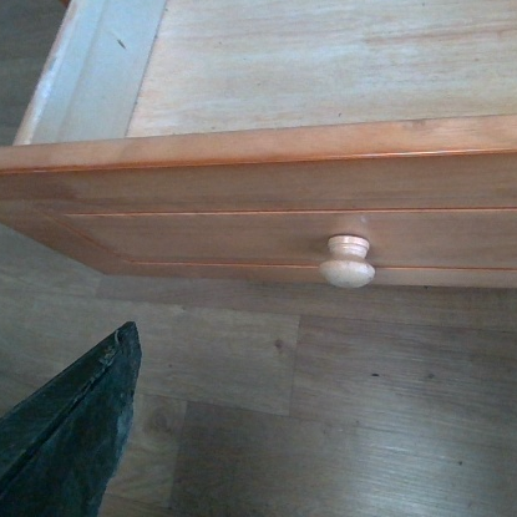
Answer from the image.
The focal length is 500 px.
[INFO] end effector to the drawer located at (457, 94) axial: 8 inches
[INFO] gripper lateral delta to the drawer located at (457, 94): 3 inches to the right
